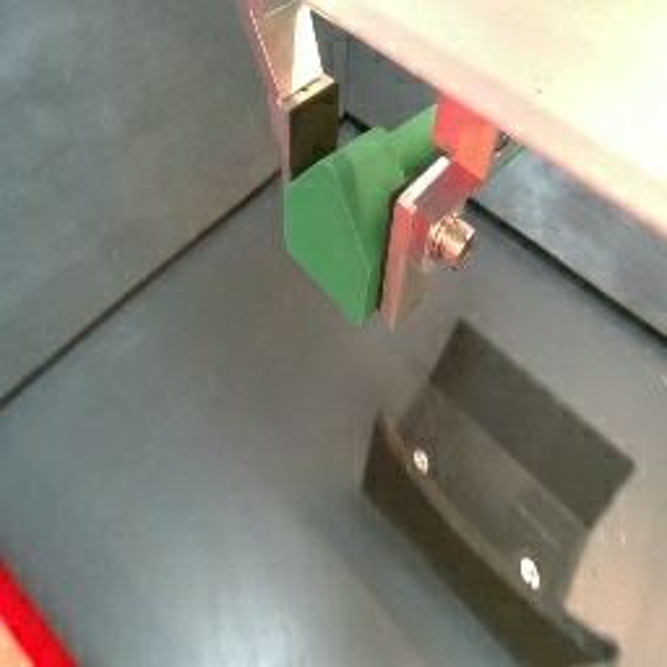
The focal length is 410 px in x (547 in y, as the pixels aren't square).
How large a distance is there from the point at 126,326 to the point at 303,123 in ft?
0.77

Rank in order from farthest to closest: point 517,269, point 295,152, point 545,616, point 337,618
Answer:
point 517,269, point 337,618, point 545,616, point 295,152

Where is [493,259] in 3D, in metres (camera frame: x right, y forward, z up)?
(0.147, 0.355, 0.050)

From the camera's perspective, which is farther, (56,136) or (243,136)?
(243,136)

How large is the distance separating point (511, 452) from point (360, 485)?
10.1 cm

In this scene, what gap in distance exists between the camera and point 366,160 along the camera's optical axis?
0.431 ft

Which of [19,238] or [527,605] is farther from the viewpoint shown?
[19,238]

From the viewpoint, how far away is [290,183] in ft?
0.47

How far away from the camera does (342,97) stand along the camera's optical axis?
1.399 feet

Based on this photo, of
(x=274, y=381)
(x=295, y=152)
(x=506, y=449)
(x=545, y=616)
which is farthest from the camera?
(x=274, y=381)

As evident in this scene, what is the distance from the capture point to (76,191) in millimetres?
296

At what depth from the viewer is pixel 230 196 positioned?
36.3 centimetres

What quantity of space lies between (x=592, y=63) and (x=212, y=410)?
263mm

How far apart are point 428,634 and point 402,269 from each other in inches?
7.00

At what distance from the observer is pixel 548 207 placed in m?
0.34

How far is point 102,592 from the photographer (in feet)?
0.76

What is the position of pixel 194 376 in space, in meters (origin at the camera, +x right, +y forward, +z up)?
(-0.096, 0.296, -0.022)

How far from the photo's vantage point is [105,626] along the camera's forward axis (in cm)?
22.5

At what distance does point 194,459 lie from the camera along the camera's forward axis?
10.57 inches

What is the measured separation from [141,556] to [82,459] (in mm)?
68

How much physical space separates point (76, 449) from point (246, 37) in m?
0.29

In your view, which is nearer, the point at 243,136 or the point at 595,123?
the point at 595,123

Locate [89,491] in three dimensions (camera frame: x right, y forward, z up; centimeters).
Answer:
(-15.0, 25.7, -7.4)
